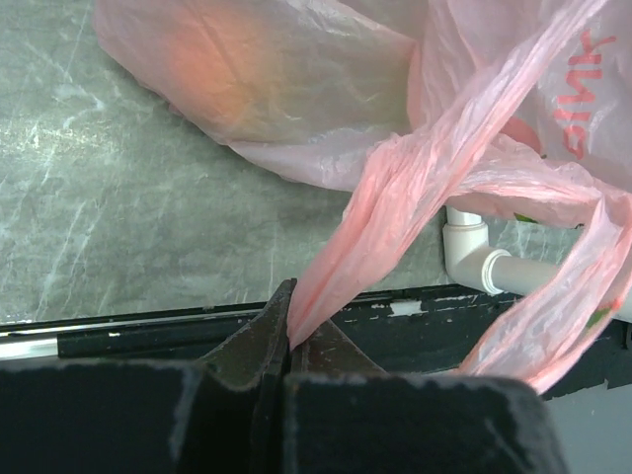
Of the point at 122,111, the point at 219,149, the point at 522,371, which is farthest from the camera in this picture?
the point at 219,149

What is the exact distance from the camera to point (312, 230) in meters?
0.294

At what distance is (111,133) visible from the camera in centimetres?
23.6

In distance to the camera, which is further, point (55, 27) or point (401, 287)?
point (401, 287)

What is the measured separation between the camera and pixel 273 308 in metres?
0.113

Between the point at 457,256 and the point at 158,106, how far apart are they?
234 millimetres

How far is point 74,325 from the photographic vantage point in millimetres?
237

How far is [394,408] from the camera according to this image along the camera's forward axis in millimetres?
32

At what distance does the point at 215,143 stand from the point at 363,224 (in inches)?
7.43

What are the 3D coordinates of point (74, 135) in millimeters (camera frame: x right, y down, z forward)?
(-130, -54, 229)

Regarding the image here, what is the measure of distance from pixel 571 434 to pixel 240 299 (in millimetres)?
395

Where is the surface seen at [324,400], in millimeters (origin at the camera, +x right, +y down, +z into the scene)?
(1, 12, 32)

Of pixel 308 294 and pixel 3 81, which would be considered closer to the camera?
pixel 308 294

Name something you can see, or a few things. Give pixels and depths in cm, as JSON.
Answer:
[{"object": "twisted loop handle", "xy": [364, 227], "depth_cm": 9.5}]

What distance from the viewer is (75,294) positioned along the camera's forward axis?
23.6cm

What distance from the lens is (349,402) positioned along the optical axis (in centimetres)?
3.2

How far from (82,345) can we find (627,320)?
0.302 m

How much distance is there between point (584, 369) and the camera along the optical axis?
1.431 ft
